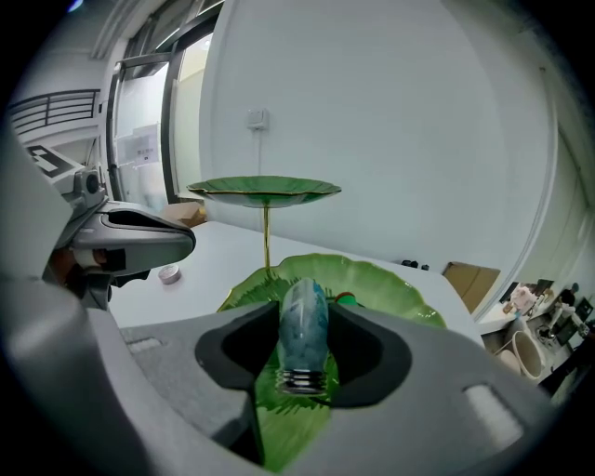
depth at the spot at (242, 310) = 82 mm
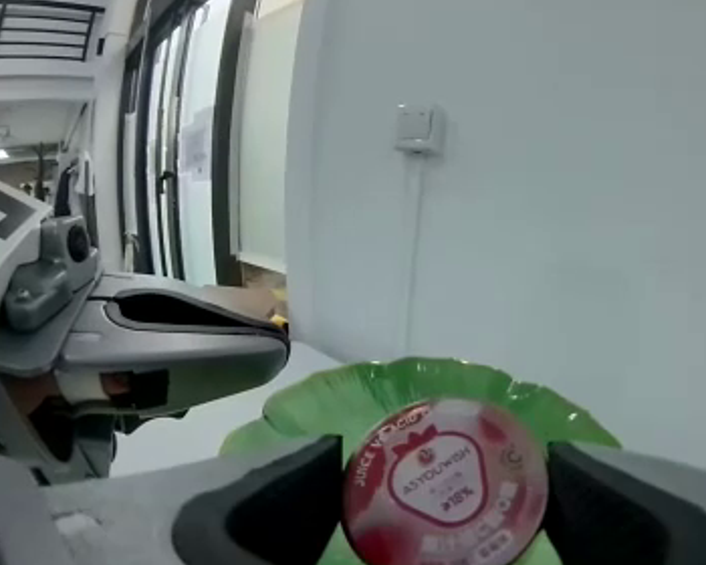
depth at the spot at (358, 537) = 73 mm
